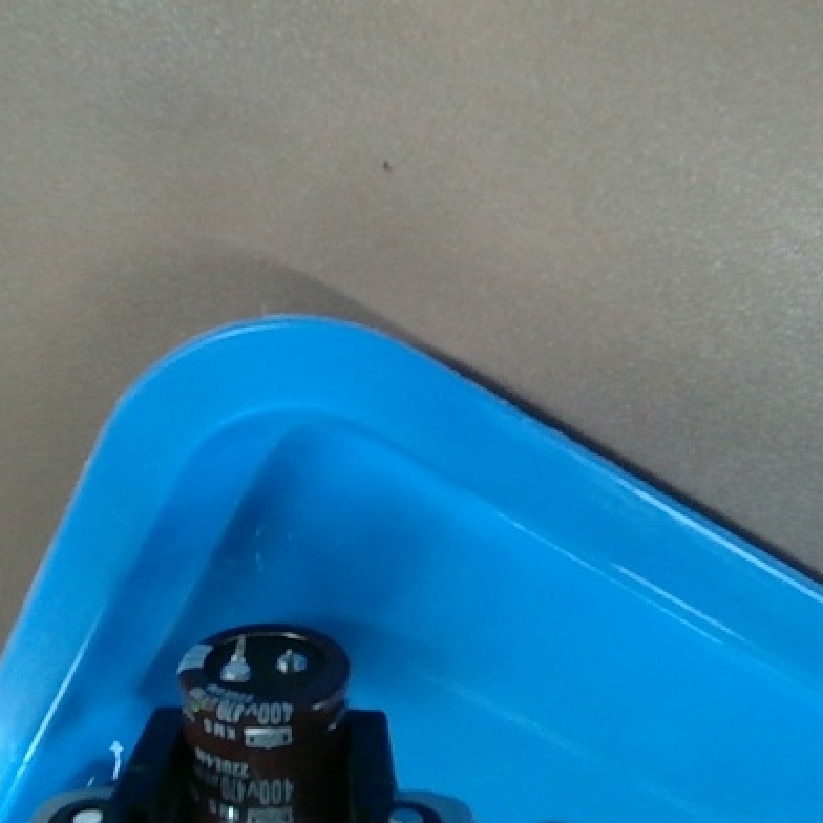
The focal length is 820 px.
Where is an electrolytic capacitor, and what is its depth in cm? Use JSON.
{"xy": [261, 687], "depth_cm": 13.5}
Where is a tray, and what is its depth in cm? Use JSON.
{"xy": [578, 656], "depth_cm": 16.1}
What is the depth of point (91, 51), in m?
0.139
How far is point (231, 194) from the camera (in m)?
0.143
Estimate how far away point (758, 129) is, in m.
0.125
